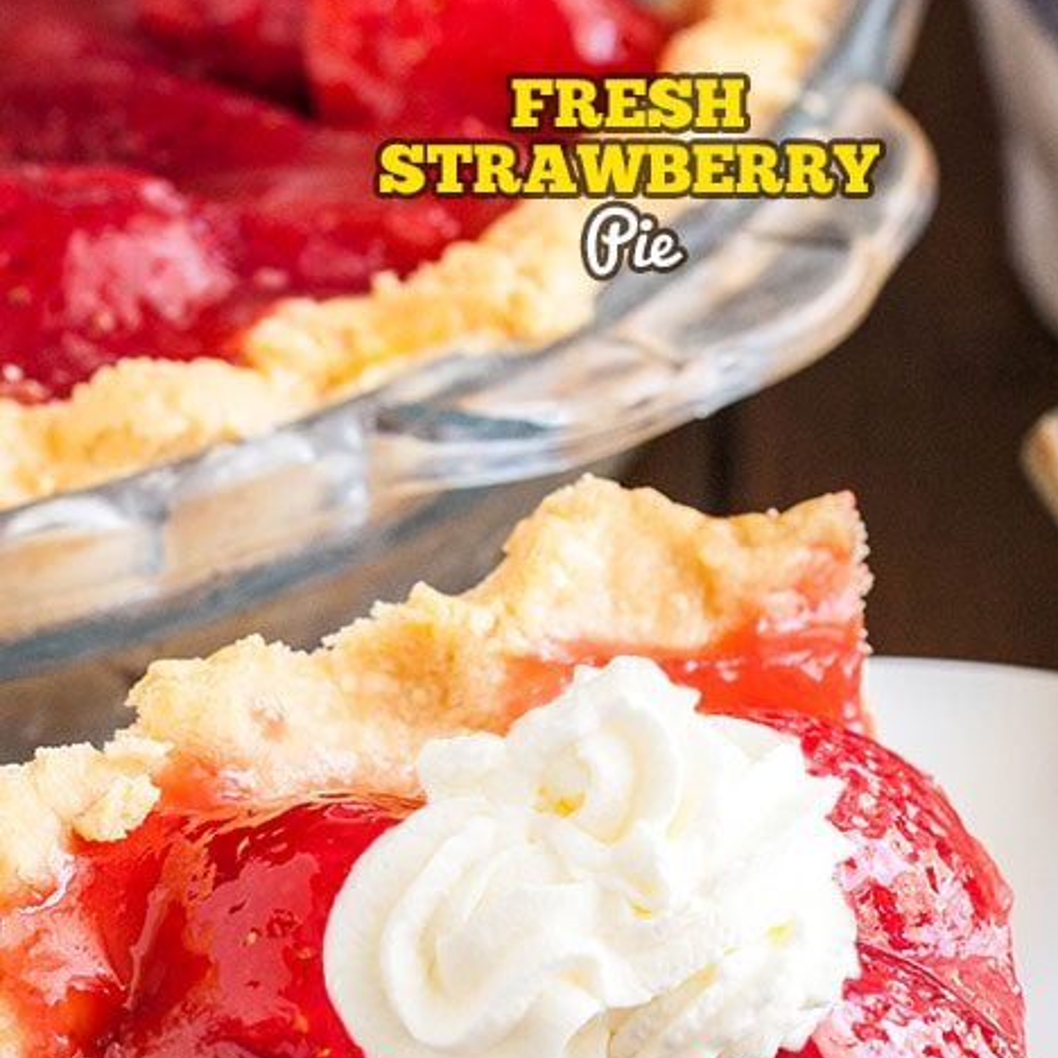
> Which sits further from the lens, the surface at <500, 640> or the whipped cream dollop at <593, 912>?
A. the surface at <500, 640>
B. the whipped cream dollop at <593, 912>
A. the surface at <500, 640>
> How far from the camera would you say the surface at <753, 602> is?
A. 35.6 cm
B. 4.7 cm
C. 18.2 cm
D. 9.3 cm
A. 35.6 cm
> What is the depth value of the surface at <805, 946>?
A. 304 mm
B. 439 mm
A. 304 mm
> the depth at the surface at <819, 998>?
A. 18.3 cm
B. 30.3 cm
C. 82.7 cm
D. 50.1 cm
B. 30.3 cm
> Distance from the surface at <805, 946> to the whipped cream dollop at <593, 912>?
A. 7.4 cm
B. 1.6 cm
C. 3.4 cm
B. 1.6 cm
